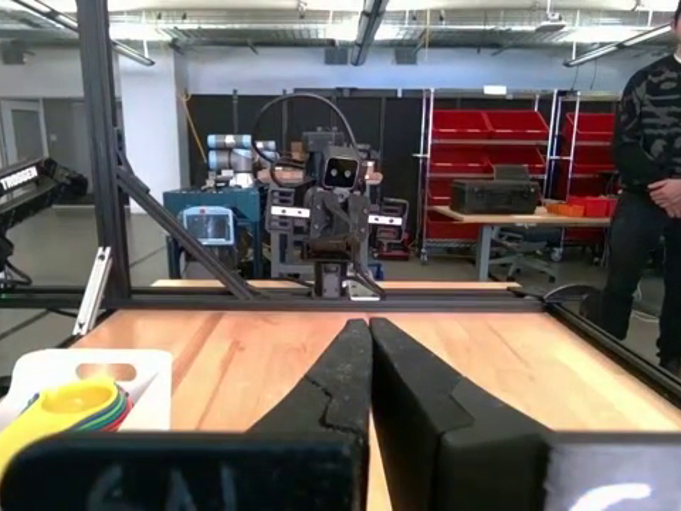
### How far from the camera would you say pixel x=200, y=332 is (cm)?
67.3 cm

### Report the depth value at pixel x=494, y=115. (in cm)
356.8 cm

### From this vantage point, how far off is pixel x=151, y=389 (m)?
0.372 m

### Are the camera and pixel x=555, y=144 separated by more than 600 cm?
nope

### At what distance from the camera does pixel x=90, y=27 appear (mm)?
651 mm

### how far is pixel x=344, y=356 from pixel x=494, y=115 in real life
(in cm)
383.4 cm

